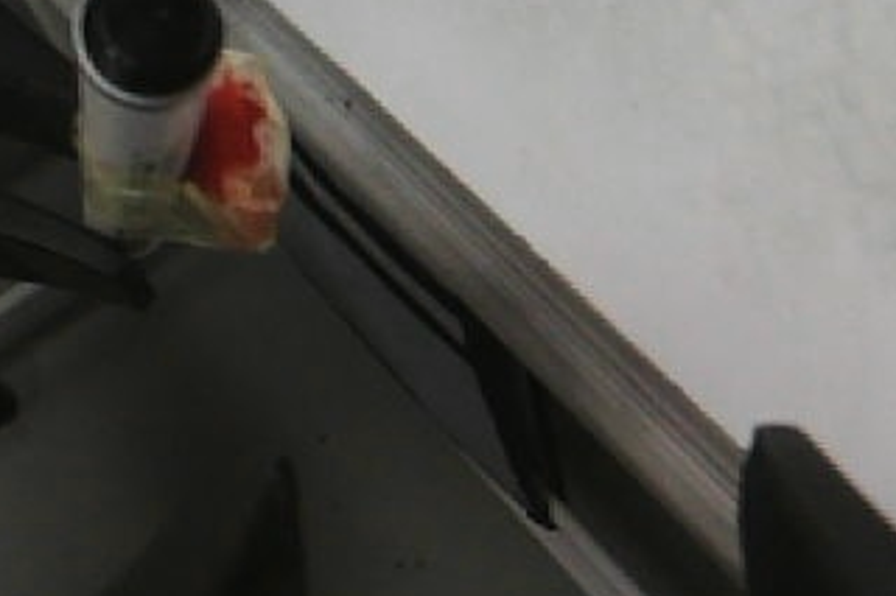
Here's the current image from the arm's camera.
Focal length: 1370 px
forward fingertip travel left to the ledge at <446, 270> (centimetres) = 17
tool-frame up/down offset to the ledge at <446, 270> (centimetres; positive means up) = -6
